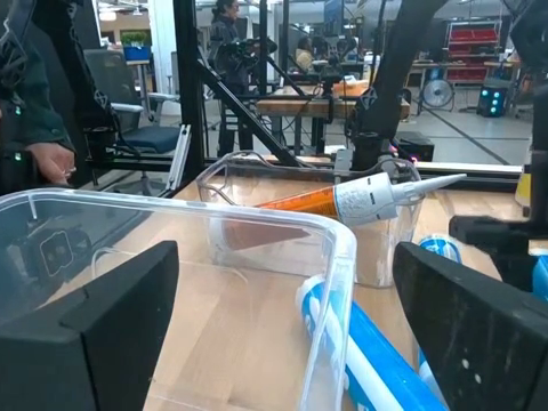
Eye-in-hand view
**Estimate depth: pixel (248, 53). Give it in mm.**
Roughly 2230 mm from the viewpoint.

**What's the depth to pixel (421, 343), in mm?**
94 mm or so.

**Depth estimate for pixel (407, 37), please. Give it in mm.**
Estimated at 569 mm.

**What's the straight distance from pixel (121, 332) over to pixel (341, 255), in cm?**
roughly 14.3 cm

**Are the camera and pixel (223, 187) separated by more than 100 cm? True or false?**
False

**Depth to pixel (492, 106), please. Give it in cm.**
454.5 cm from the camera.

